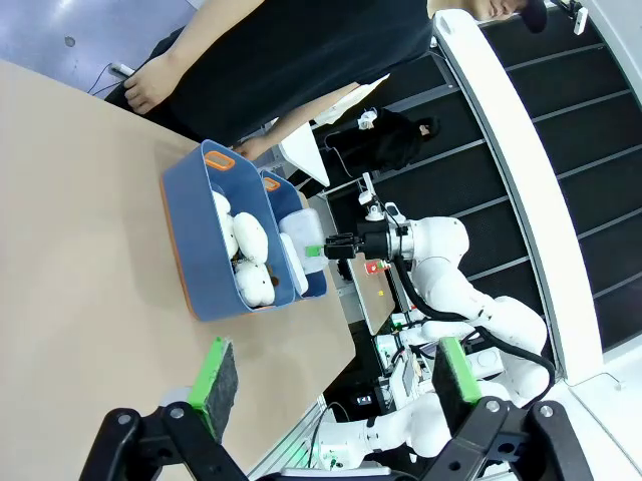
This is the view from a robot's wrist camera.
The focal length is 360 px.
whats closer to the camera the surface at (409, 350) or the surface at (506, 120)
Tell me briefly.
I'd say the surface at (409, 350).

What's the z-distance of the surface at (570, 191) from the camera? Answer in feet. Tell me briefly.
About 12.8 feet.

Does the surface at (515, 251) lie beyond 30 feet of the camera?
No

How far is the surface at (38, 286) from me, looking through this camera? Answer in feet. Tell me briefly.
Estimated at 0.9 feet.

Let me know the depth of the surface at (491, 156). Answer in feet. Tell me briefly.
The depth is 14.6 feet.

